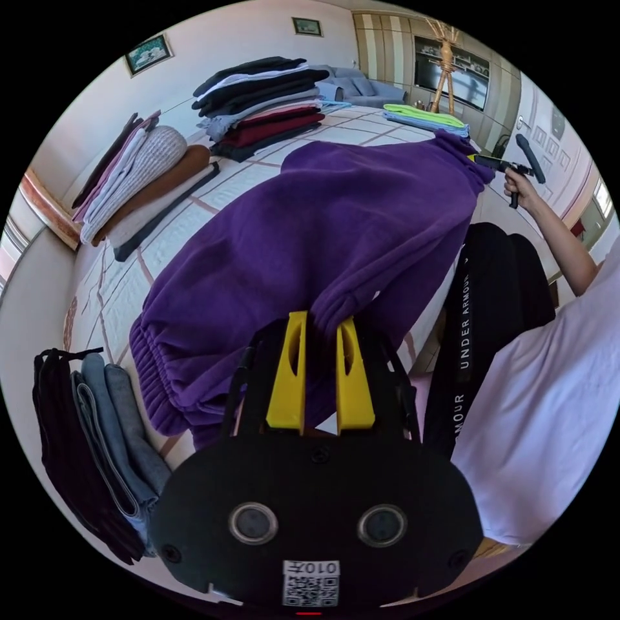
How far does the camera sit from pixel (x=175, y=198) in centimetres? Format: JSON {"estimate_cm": 36.7}
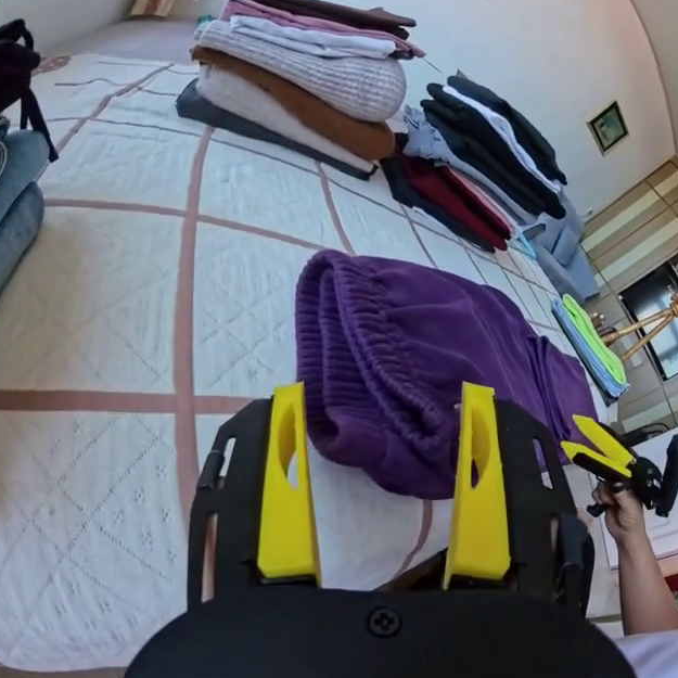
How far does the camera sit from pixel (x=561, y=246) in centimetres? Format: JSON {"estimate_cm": 323.0}
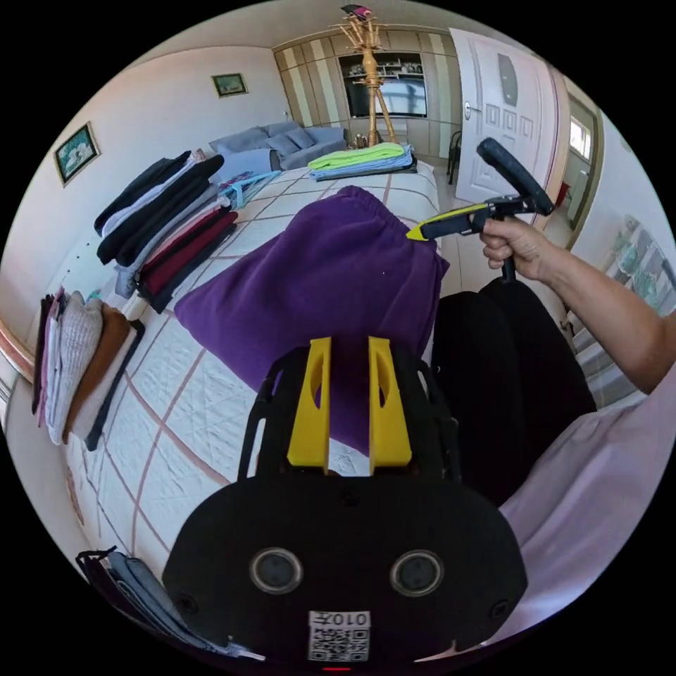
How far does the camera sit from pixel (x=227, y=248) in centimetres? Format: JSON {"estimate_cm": 51.1}
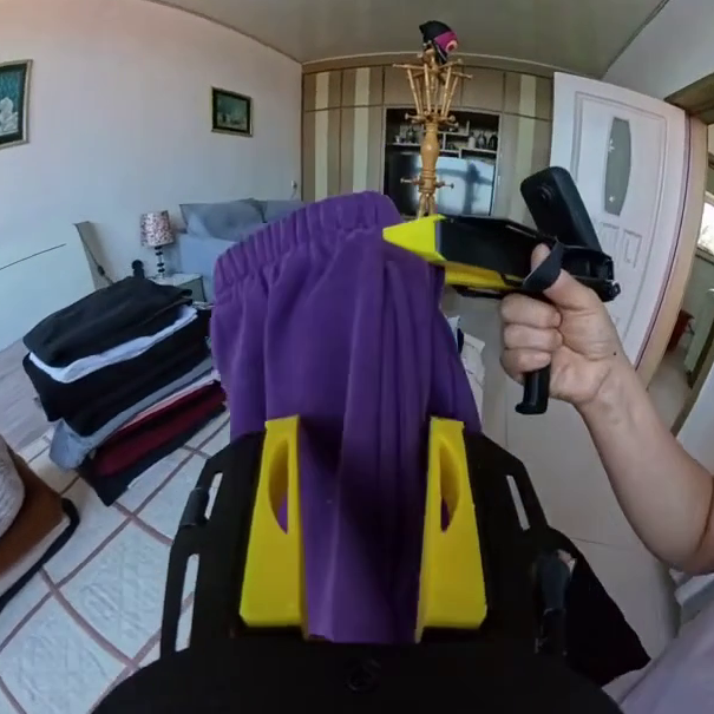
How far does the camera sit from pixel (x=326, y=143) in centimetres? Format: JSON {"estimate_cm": 423.2}
